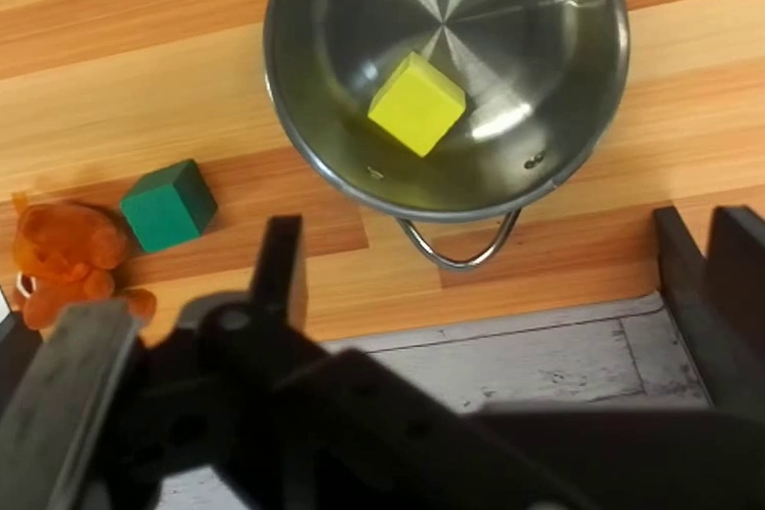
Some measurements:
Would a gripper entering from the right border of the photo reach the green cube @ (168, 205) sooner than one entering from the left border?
no

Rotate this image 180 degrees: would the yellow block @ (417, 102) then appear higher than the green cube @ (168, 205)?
no

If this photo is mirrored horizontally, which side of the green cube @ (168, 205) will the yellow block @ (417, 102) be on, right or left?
left

